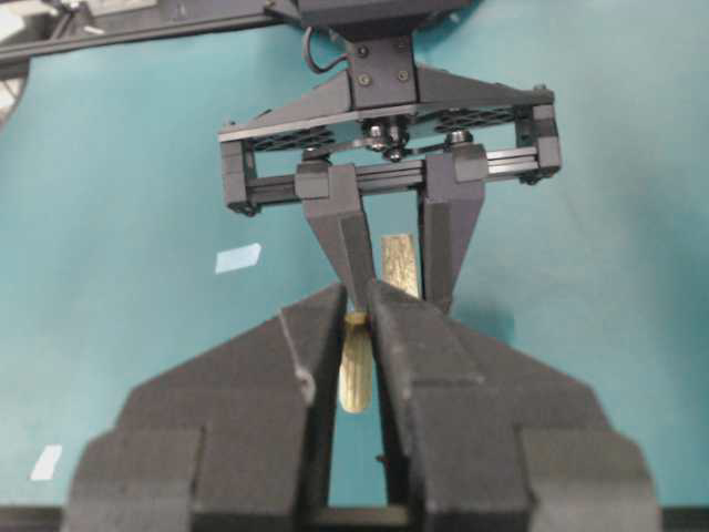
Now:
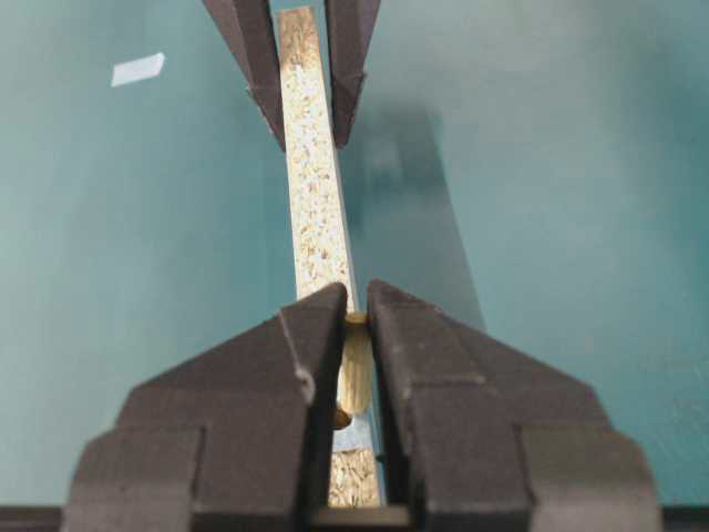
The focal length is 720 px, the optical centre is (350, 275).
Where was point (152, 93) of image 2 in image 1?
[250, 284]
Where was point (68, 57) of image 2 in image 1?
[175, 240]
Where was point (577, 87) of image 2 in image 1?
[639, 306]
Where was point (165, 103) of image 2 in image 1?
[262, 295]
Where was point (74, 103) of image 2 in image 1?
[181, 288]
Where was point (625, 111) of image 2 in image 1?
[684, 336]
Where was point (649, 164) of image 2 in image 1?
[708, 395]
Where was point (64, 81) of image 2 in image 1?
[172, 265]
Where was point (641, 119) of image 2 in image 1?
[700, 345]
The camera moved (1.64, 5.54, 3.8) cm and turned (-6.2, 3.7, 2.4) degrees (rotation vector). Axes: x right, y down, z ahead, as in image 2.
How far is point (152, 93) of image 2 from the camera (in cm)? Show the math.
In image 1: (250, 284)
Lens distortion: small
With the camera's turn undone = (250, 284) rotated by (6.2, -3.7, -2.4) degrees = (200, 211)
Parallax in y = 211 - 93 = 118 px
Pixels from centre = 211 - 275 = -64 px
Depth = (focal length * move down - pixels from centre * move ahead) / parallax = (720 * 5.54 - (-64) * 3.8) / 118 = (3988.8 - (-243.2)) / 118 = 4232 / 118 = 35.9 cm
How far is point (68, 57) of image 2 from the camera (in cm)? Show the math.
In image 1: (175, 240)
Lens distortion: small
With the camera's turn undone = (175, 240) rotated by (6.2, -3.7, -2.4) degrees = (120, 168)
Parallax in y = 168 - 57 = 111 px
Pixels from centre = 168 - 275 = -107 px
Depth = (focal length * move down - pixels from centre * move ahead) / parallax = (720 * 5.54 - (-107) * 3.8) / 111 = (3988.8 - (-406.6)) / 111 = 4395.4 / 111 = 39.6 cm
